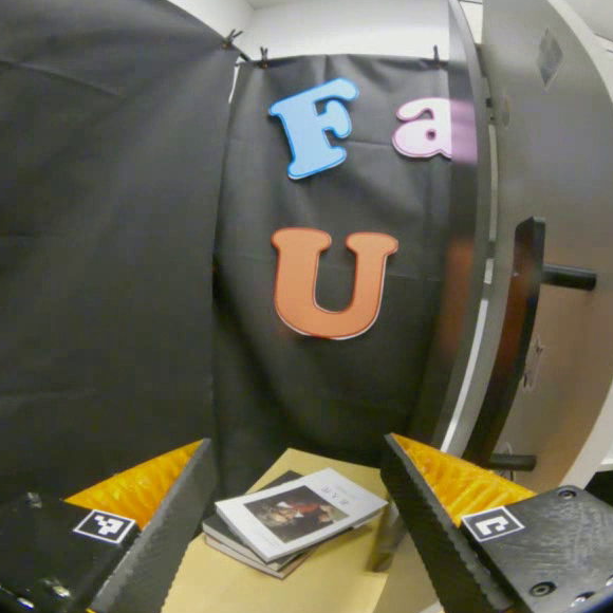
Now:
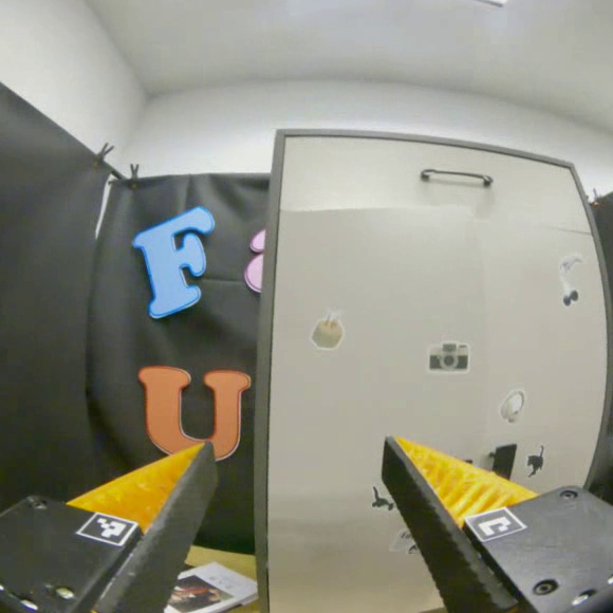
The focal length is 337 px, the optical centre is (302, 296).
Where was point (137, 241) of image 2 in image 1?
[274, 109]
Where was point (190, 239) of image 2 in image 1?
[333, 105]
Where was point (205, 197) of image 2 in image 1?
[345, 72]
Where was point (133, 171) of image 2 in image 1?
[263, 53]
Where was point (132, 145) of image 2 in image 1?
[253, 38]
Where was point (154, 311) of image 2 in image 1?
[294, 172]
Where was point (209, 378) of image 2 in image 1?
[352, 241]
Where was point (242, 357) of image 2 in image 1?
[388, 220]
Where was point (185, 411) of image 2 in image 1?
[321, 277]
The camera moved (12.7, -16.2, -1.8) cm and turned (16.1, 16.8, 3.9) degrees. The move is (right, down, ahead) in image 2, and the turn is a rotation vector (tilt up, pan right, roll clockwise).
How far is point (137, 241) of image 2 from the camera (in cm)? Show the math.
Match in image 1: (274, 109)
Lens distortion: too large to triangulate
Depth by eye ~ 94.6 cm
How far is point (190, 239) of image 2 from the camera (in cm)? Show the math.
Match in image 1: (333, 105)
Lens distortion: too large to triangulate
Depth by eye ~ 95.4 cm
